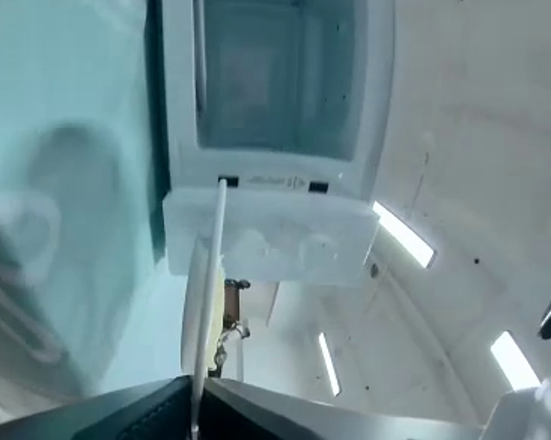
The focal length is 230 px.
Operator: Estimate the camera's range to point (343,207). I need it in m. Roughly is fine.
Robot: About 0.27 m.
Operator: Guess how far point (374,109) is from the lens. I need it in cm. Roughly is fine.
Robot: About 26 cm.
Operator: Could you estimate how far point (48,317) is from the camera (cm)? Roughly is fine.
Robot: About 7 cm.
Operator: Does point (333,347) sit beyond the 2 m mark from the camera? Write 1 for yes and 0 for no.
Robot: 1
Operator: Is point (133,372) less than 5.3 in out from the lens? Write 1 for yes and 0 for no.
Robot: 0
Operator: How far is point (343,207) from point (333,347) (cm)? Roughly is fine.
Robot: About 490 cm.
